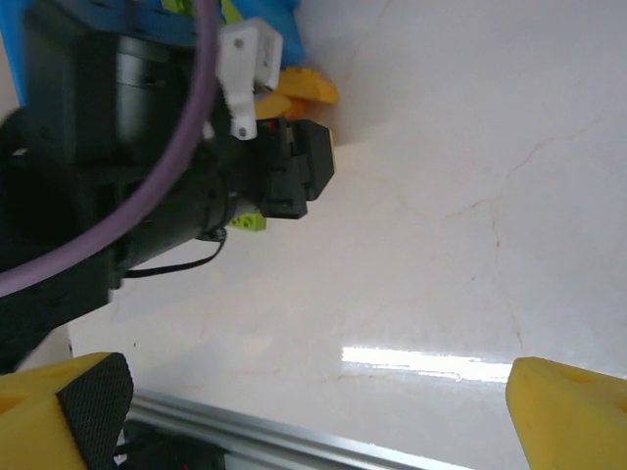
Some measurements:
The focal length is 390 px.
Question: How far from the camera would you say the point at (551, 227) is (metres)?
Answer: Maybe 0.276 m.

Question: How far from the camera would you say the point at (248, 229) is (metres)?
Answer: Maybe 0.397 m.

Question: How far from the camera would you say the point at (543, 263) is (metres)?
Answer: Maybe 0.281 m.

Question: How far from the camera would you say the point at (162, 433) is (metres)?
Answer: Maybe 0.539 m.

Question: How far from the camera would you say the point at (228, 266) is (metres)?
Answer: Maybe 0.438 m.

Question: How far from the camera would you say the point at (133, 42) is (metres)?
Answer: Maybe 0.141 m.

